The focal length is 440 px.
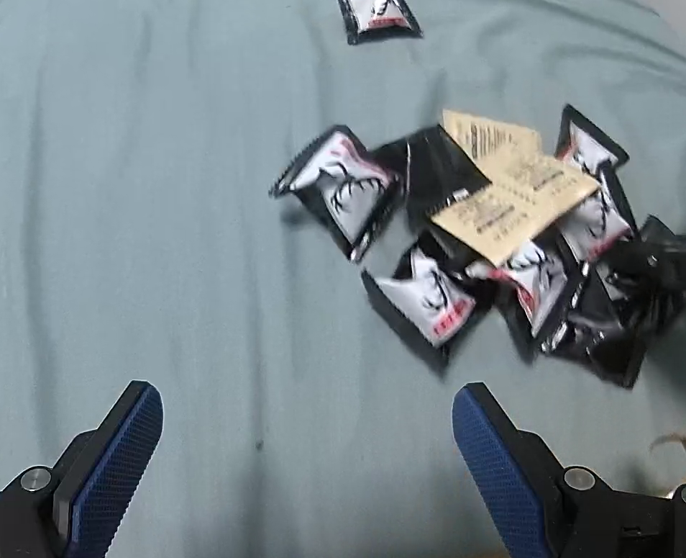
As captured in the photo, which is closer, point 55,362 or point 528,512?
point 528,512

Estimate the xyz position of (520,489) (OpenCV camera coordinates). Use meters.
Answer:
(0.036, 0.042, 0.077)

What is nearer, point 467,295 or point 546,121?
point 467,295

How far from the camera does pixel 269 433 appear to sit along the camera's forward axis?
193mm

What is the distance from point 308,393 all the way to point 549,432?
0.410 feet

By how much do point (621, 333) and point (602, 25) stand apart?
0.417 m

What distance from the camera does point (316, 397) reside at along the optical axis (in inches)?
7.98

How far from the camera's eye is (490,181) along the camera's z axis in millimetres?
248

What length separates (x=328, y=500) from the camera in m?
0.182

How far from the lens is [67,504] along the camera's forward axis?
6.3 centimetres

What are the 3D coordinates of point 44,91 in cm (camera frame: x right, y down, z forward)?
(-25.6, -16.3, 29.5)

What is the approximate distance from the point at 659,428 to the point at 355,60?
0.333 meters

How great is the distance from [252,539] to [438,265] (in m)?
0.158

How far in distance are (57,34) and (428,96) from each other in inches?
15.02

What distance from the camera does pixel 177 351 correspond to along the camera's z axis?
20.6 centimetres

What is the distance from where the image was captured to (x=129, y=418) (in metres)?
0.094

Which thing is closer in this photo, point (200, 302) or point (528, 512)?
point (528, 512)

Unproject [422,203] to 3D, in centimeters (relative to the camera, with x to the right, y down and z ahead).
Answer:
(4.4, -4.1, 23.8)

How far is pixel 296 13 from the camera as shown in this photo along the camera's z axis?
350 mm

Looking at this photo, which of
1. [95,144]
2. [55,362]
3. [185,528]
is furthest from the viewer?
[95,144]

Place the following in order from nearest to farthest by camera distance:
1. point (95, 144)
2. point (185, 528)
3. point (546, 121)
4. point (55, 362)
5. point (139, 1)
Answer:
point (185, 528) → point (55, 362) → point (95, 144) → point (546, 121) → point (139, 1)

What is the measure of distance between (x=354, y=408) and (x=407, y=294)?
0.191 ft

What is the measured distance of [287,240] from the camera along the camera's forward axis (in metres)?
0.239
